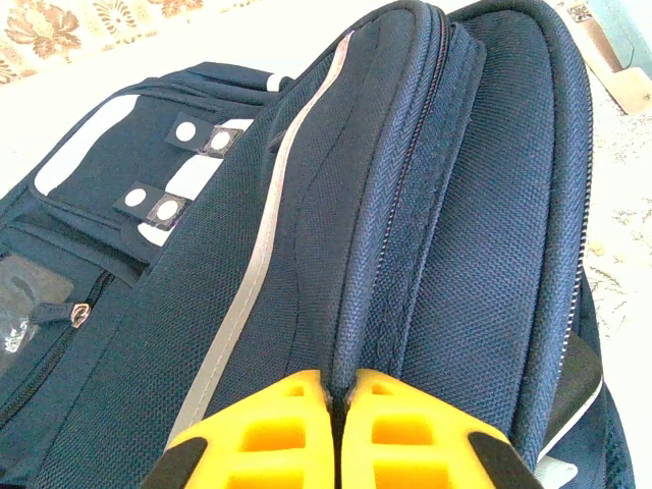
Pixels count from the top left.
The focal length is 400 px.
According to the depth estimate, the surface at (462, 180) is 107 millimetres from the camera.
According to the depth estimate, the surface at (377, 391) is 80 millimetres from the camera.
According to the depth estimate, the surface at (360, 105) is 118 millimetres from the camera.
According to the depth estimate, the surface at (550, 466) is 179 millimetres from the camera.
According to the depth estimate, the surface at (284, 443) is 71 millimetres from the camera.
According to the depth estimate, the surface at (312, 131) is 145 millimetres from the camera.
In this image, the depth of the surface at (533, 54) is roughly 108 millimetres.
